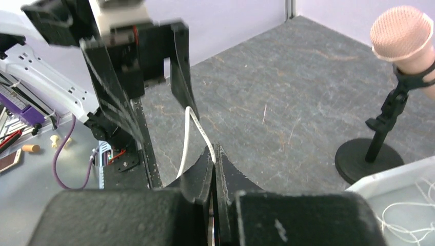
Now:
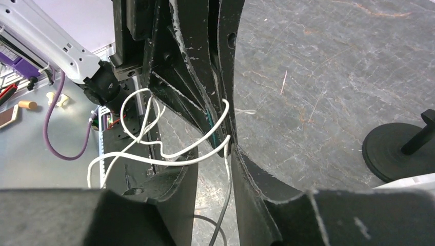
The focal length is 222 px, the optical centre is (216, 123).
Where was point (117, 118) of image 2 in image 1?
[118, 153]
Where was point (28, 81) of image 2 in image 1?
[33, 128]
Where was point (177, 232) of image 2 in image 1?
on the gripper
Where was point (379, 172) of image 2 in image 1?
[351, 179]
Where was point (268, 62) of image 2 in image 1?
[250, 99]
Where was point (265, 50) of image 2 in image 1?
[247, 90]
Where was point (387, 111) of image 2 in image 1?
[351, 130]
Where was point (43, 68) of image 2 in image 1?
[49, 115]
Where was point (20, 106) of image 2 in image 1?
[23, 150]
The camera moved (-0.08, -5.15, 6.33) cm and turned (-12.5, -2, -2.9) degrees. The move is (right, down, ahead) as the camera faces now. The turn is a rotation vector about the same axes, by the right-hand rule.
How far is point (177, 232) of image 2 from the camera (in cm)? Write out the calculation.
Match in image 1: it moves with the camera, so can't triangulate
Estimated depth ≈ 7.0 cm
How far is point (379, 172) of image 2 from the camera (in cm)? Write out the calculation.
Match in image 1: (351, 179)
Lens distortion: small
Without the rotation = (351, 179) rotated by (12.5, 2, 2.9) degrees = (355, 137)
Shift in y = 137 − 172 = -35 px
Pixels from centre = 137 − 123 = 14 px
Depth = (focal length × move down − pixels from centre × move ahead) / shift = (222 × (-5.15) − 14 × 6.33) / (-35) = (-1143.3 − 88.62) / (-35) = -1231.92 / (-35) = 35.2 cm
